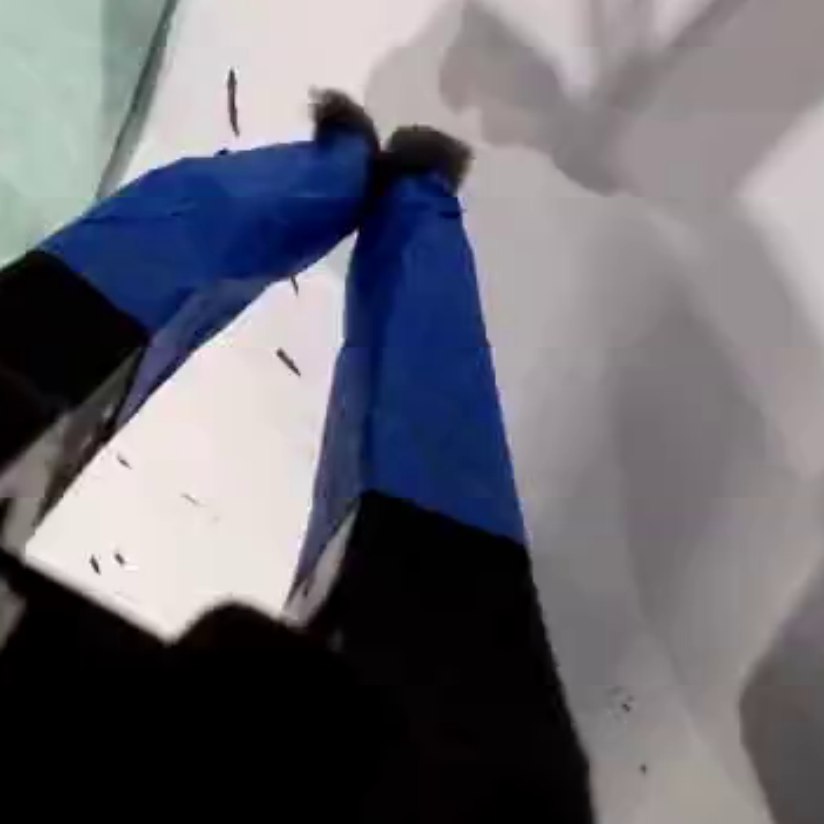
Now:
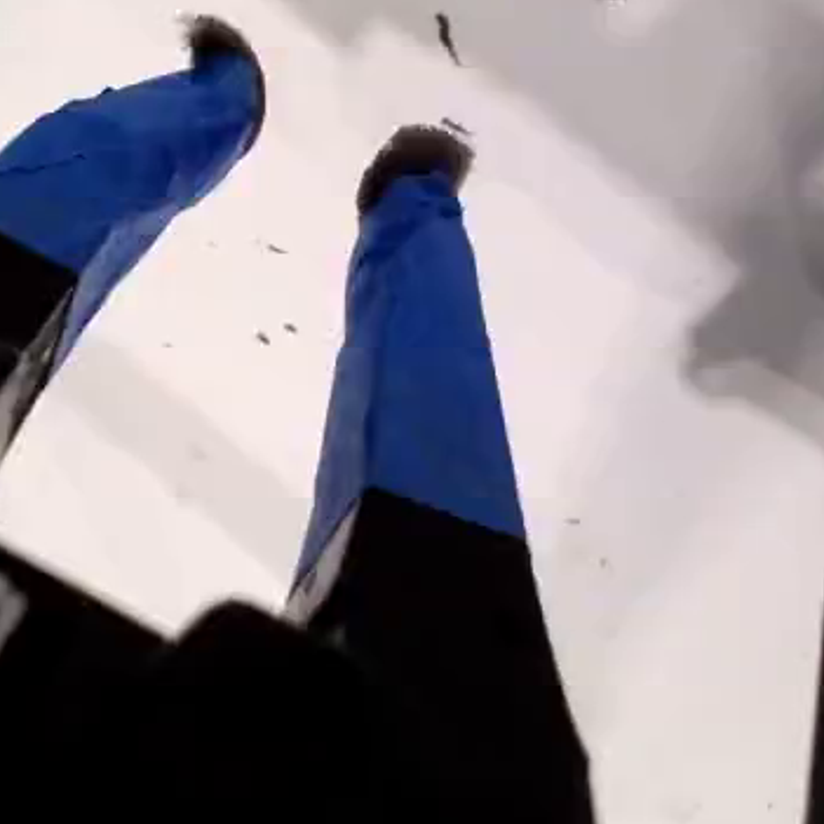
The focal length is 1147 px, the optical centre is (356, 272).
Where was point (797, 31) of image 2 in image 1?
[527, 346]
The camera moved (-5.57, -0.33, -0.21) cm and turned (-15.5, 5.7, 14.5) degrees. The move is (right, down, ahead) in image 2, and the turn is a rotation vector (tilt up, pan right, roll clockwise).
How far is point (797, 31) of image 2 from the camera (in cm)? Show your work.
Match in image 1: (527, 346)
Lens distortion: small
Without the rotation = (527, 346) rotated by (15.5, -5.7, -14.5) degrees = (388, 4)
Shift in x = 388 - 797 = -409 px
Pixels from centre = 388 - 356 = 32 px
Depth = (focal length · move right - pixels from centre · move ahead) / shift = (1147 · (-5.57) - 32 · (-0.21)) / (-409) = (-6388.79 - (-6.72)) / (-409) = -6382.07 / (-409) = 15.6 cm
